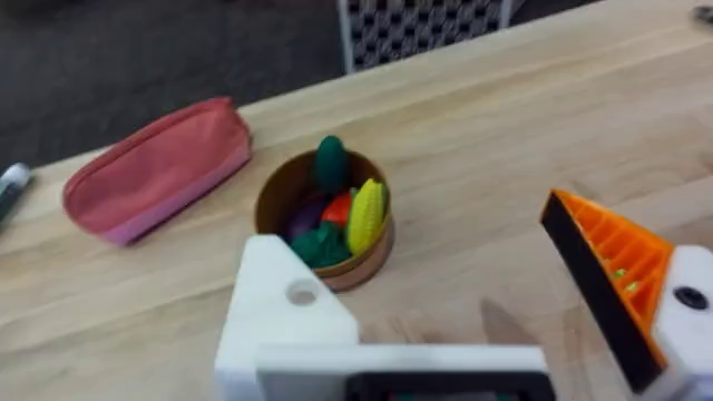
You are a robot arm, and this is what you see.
<question>How far is the surface at x=198, y=21 from the surface at x=275, y=64?</question>
<answer>The Euclidean distance from the surface at x=198, y=21 to the surface at x=275, y=64 measures 26.0in.</answer>
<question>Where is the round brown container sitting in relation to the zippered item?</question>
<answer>The round brown container is to the right of the zippered item on the wooden surface.</answer>
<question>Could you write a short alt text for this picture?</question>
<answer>A gripper reaches over a wooden table holding a pink pouch and a bowl of colorful toy food.</answer>
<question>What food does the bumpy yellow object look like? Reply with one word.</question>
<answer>Corn</answer>
